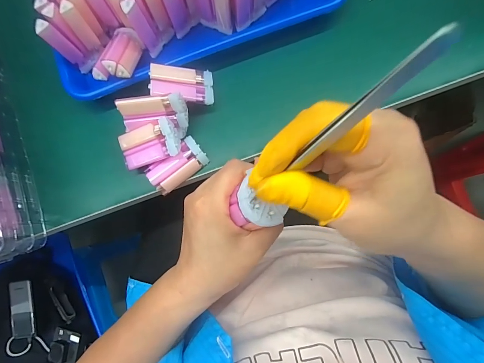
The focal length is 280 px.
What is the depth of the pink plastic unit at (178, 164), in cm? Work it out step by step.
Edges: (151, 185), (199, 146)
True size: about 6.9 cm
Size in the image = sqrt((199 - 151)^2 + (185 - 146)^2) = 62 px
Depth = focal length * true size / size in the image = 280 * 6.9 / 62 = 31.2 cm
